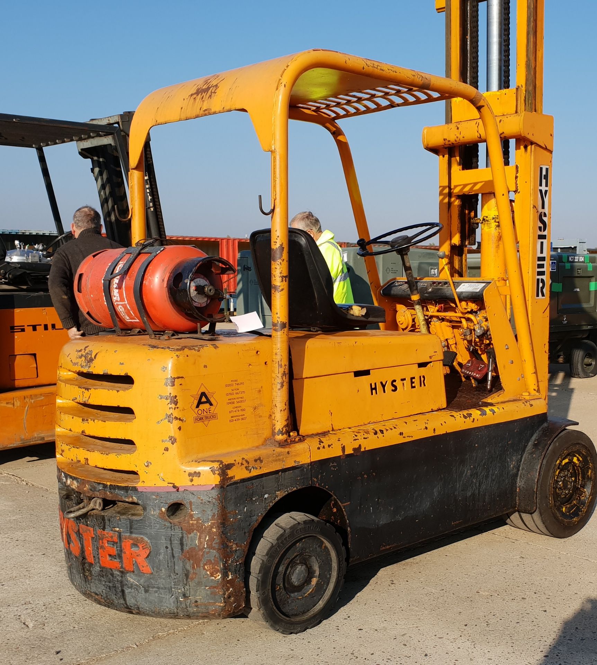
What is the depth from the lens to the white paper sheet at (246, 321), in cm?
373.6
